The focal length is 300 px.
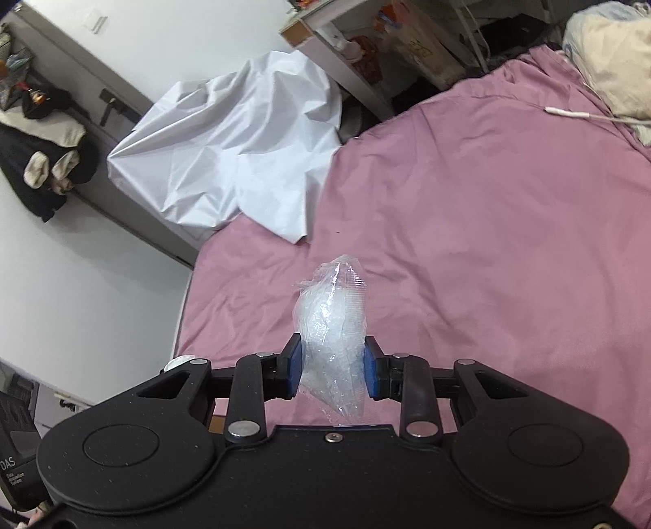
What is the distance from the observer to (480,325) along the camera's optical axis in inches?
9.40

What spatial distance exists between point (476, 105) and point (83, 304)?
1.66 meters

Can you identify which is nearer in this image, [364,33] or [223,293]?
[223,293]

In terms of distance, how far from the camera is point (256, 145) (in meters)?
0.64

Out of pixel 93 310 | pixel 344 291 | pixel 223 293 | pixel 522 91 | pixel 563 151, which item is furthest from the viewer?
pixel 93 310

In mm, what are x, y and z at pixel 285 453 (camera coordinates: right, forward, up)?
(-9, 51, -36)

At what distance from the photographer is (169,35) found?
0.66 m

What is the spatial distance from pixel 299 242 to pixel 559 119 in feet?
1.39

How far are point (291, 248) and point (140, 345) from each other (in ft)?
4.33

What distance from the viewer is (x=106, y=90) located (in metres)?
0.76

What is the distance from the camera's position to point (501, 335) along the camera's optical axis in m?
0.22

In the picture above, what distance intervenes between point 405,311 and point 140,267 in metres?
1.63

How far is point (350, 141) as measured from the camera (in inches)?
19.70

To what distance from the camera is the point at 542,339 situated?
20.2 cm

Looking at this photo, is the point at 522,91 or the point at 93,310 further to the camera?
the point at 93,310

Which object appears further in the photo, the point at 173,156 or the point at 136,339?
the point at 136,339

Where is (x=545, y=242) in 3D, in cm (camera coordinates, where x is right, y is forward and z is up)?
(20.0, 23.8, 2.5)

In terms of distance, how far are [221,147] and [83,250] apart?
1.11m

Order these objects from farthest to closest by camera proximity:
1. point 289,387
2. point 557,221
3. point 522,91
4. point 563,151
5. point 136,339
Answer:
point 136,339 > point 522,91 > point 563,151 > point 557,221 > point 289,387

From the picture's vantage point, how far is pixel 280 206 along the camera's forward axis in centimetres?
53.3

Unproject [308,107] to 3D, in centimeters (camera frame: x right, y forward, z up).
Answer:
(-5.4, 57.9, 34.1)

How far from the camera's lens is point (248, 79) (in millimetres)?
732

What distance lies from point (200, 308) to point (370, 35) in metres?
0.81
